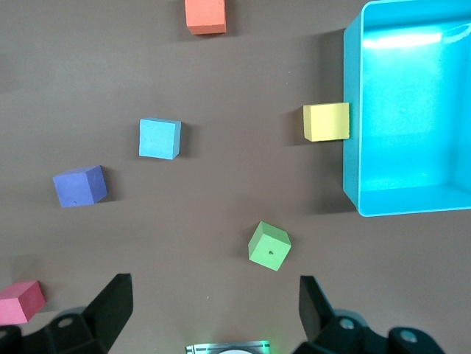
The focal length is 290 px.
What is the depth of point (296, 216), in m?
0.58
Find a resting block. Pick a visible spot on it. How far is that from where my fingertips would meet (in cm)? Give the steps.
Where the fingertips would meet: at (218, 282), depth ~ 16.4 cm
Resting block: at (268, 245), depth ~ 53.4 cm
Ahead = object depth - fingertip depth = 53.4 - 16.4 = 37.0 cm
Right of the fingertips ~ 7.0 cm
Down from the fingertips ~ 6.6 cm
Total distance = sqrt(ahead**2 + right**2 + down**2) = sqrt(37.0**2 + 7.0**2 + 6.6**2) = 38.2 cm
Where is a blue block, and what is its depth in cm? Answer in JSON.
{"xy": [81, 187], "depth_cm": 50.7}
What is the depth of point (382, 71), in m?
0.51
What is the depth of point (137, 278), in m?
0.62
